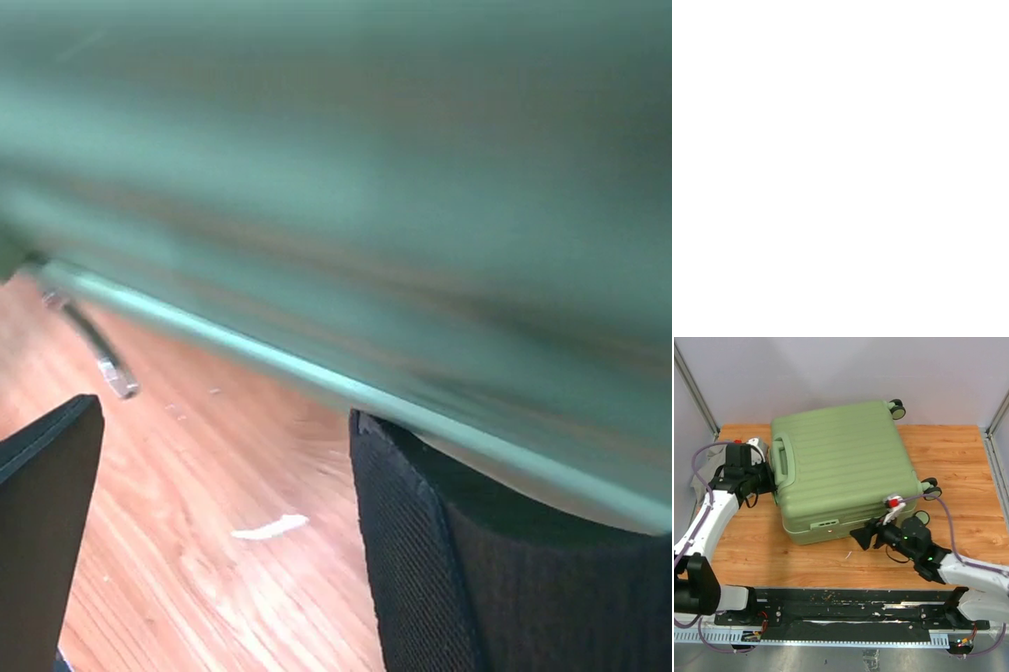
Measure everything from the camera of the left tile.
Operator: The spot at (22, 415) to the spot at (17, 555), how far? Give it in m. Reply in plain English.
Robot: About 0.270 m, straight-line.
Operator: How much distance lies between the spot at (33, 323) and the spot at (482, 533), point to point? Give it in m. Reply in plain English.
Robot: Roughly 0.351 m in a straight line.
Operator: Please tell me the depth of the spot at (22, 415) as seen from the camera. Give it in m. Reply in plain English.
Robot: Roughly 0.326 m.
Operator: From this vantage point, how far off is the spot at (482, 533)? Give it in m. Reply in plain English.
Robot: It's roughly 0.069 m from the lens.
